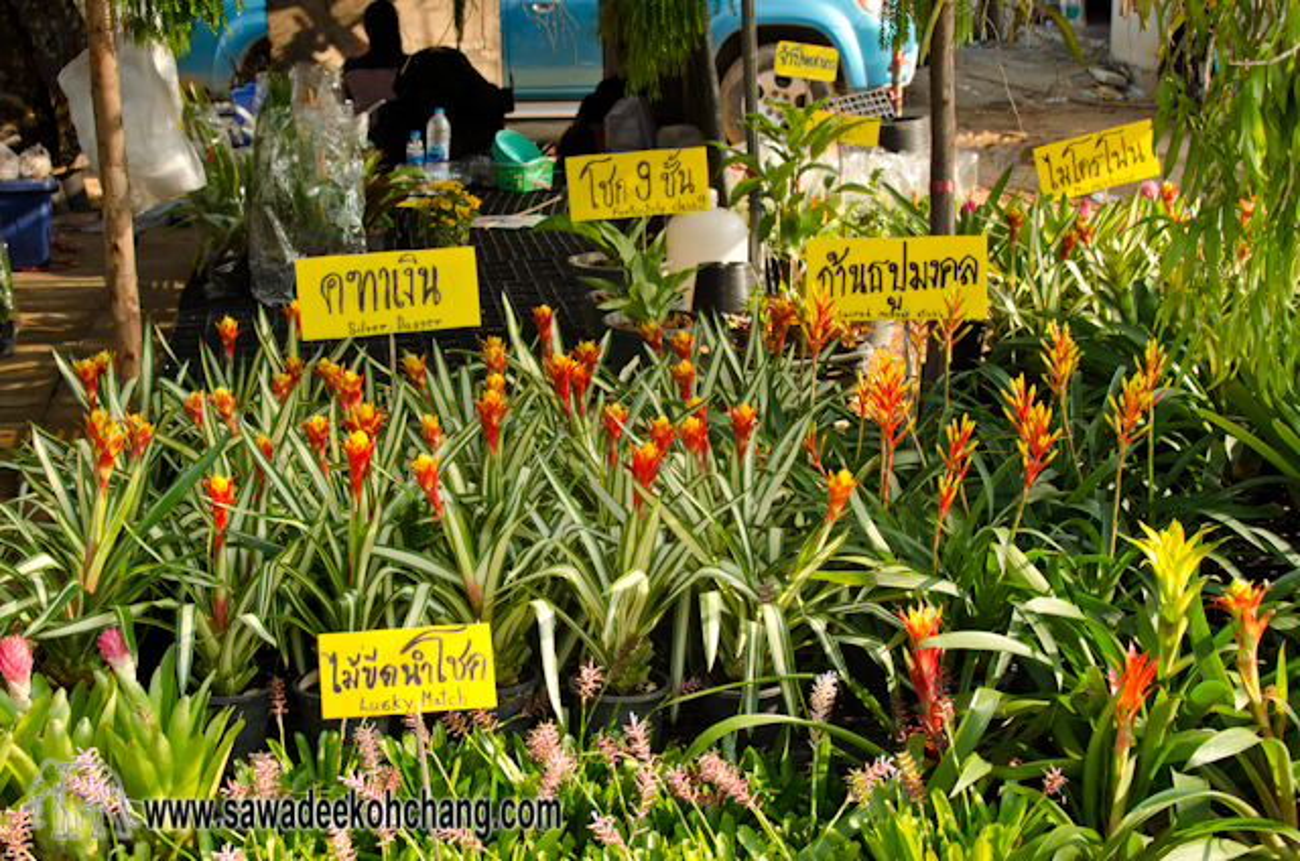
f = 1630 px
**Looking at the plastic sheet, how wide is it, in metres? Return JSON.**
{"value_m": 0.29}

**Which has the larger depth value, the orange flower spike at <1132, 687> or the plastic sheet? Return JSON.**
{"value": "plastic sheet"}

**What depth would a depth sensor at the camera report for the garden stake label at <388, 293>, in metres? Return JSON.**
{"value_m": 2.75}

